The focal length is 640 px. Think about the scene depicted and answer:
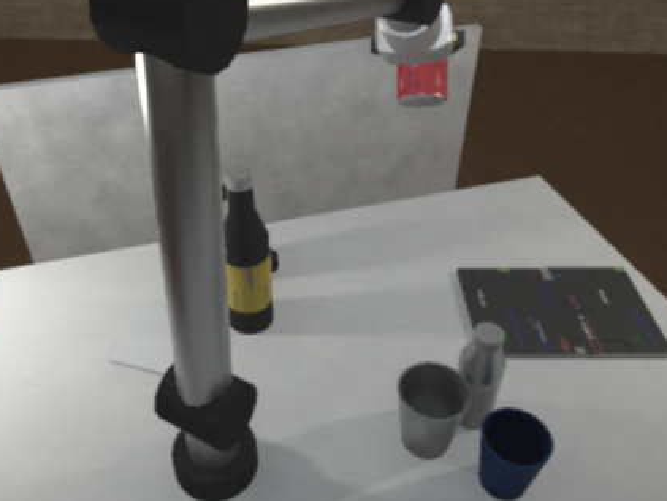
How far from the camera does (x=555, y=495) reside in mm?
676

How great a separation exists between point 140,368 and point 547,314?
0.523 metres

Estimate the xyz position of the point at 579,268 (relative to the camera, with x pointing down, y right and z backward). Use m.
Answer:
(0.025, 0.341, -0.928)

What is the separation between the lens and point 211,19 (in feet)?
1.229

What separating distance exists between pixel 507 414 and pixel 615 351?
0.752 ft

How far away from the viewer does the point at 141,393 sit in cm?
75.1

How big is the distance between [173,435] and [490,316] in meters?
0.424

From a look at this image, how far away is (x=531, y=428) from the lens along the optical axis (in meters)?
0.661

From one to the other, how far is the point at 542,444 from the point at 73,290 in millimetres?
627

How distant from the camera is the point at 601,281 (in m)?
0.909

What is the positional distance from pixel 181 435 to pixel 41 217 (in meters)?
0.700

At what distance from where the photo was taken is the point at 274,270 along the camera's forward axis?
36.18 inches

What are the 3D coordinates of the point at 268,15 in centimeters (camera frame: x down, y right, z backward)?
(-16.1, -4.5, -43.2)

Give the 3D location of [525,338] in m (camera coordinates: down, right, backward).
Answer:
(0.109, 0.237, -0.825)

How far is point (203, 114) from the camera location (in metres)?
0.417

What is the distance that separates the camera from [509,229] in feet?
3.309

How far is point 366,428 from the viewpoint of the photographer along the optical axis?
2.384 ft
